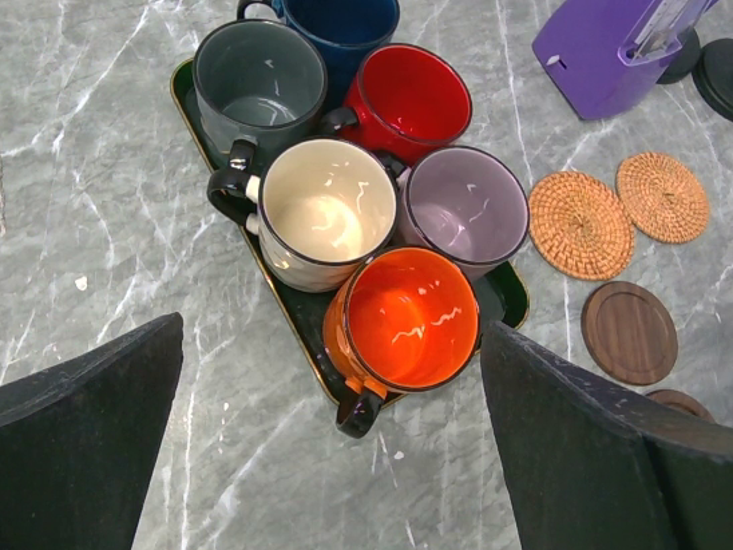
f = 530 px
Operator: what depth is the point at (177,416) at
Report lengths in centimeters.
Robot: 35.3 centimeters
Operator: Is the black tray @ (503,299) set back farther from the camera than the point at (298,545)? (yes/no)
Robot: yes
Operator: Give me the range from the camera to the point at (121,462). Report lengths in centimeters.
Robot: 11.0 centimeters
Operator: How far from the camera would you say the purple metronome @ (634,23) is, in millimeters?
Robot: 448 millimeters
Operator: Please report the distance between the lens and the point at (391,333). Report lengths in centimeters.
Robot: 39.2 centimeters
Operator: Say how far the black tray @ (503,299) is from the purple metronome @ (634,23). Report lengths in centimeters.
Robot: 26.3 centimeters
